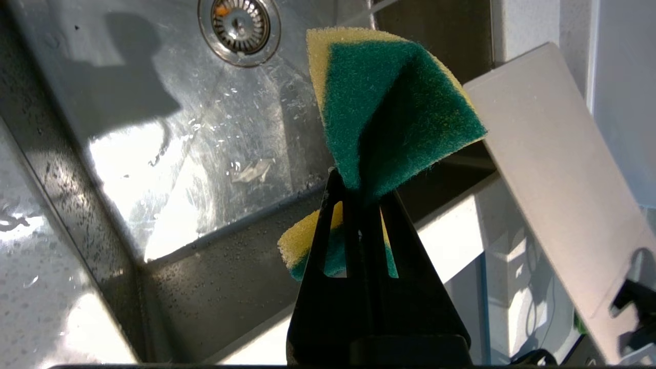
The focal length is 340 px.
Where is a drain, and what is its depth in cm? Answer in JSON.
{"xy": [240, 22], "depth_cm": 45.5}
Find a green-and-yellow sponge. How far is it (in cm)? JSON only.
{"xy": [363, 94], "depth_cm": 9.8}
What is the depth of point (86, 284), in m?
0.21
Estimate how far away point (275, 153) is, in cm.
50.9
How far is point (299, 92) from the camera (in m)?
0.52
